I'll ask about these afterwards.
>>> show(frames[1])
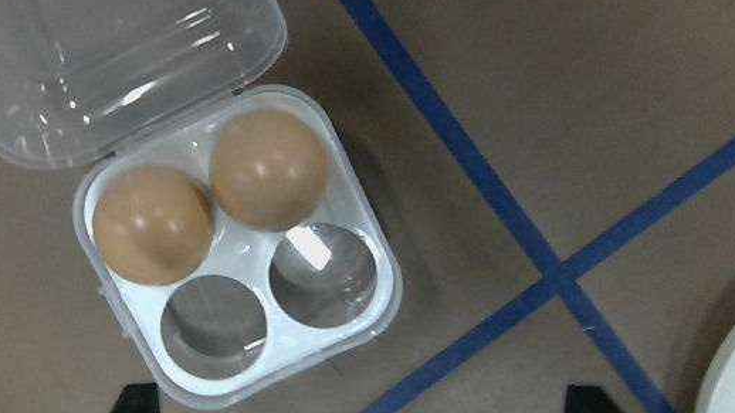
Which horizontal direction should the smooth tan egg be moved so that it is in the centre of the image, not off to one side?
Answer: right
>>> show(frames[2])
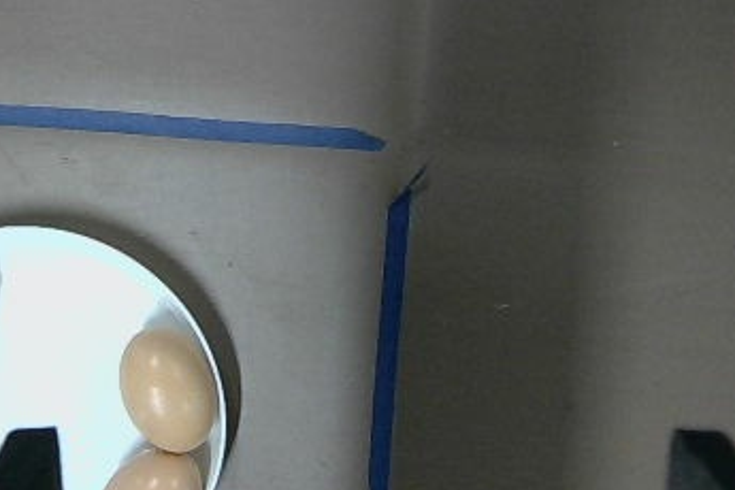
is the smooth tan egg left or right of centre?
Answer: left
